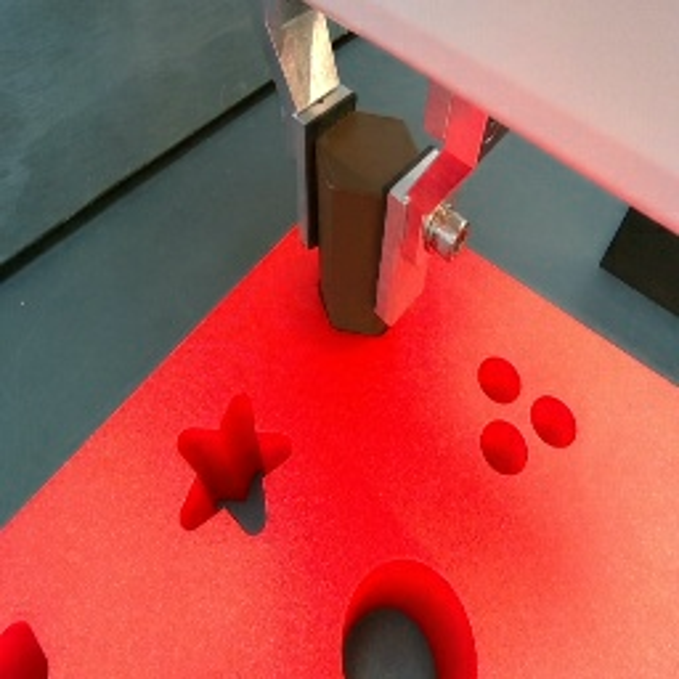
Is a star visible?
Yes
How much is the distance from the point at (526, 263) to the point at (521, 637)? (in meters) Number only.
0.176
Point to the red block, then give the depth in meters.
(319, 425), 0.139m
